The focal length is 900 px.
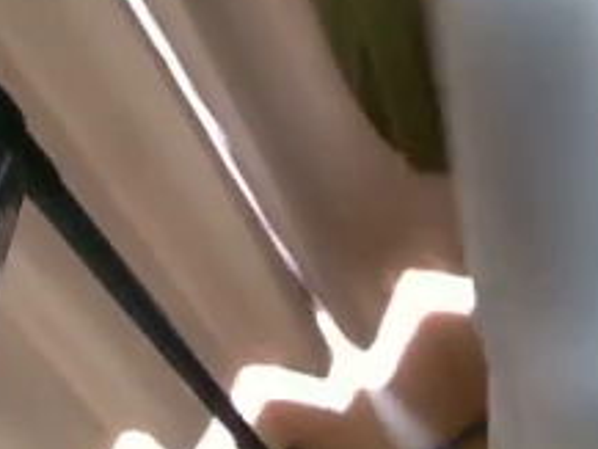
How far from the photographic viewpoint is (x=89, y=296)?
0.929 meters

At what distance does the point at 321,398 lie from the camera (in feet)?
3.965

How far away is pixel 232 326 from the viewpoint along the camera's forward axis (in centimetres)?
106.0

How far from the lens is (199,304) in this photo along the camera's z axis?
1017 mm

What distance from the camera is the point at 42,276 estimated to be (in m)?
0.890

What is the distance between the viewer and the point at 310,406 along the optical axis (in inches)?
47.85

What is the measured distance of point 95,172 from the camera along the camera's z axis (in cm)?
83.8

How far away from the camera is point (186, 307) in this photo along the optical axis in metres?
1.013
